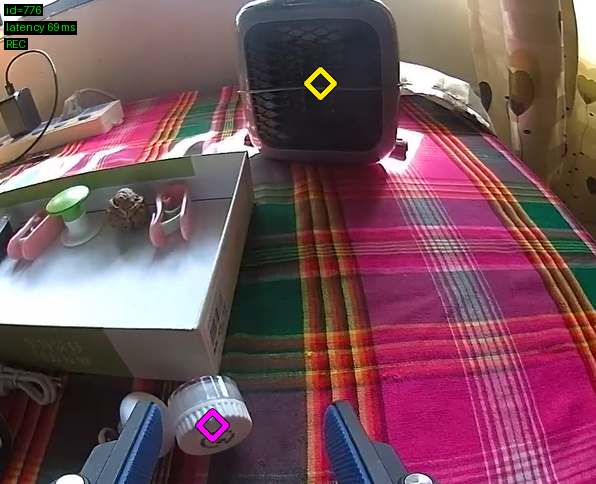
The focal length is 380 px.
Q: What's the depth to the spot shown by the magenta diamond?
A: Maybe 10.9 cm.
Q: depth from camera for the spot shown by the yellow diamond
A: Around 25.0 cm.
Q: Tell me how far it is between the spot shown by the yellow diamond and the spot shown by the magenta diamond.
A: roughly 22.4 cm
